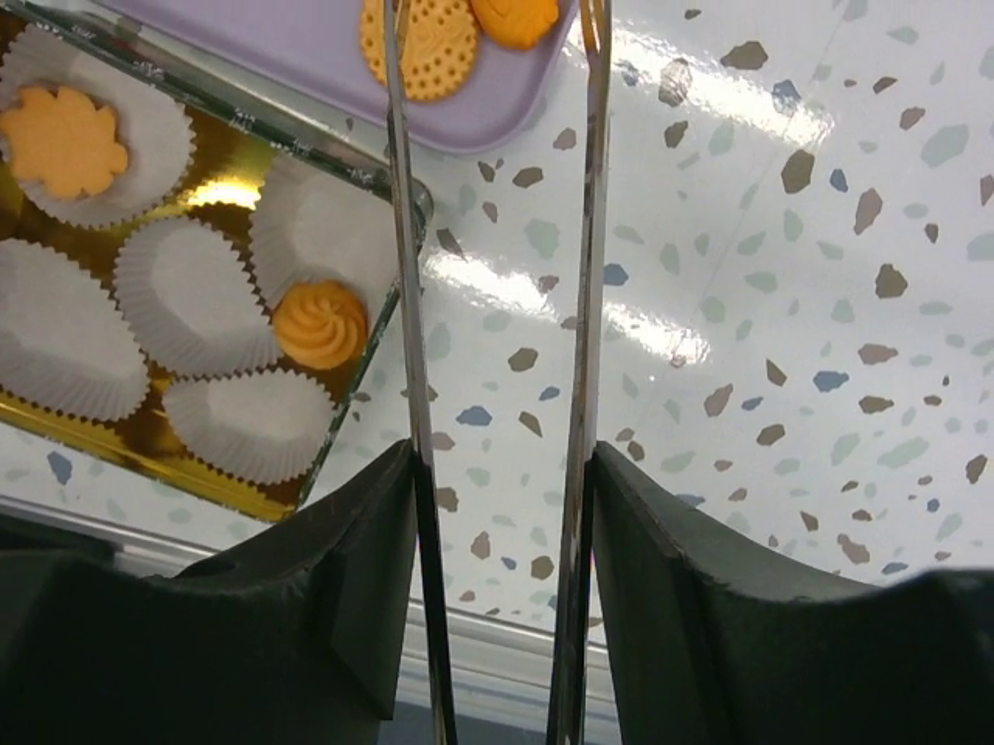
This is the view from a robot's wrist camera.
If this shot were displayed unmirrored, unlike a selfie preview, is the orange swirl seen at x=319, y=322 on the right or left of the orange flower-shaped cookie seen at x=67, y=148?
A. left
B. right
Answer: B
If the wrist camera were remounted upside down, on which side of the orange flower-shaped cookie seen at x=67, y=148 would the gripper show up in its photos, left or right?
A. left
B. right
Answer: A
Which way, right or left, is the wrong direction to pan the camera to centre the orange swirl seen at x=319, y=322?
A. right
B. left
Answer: A
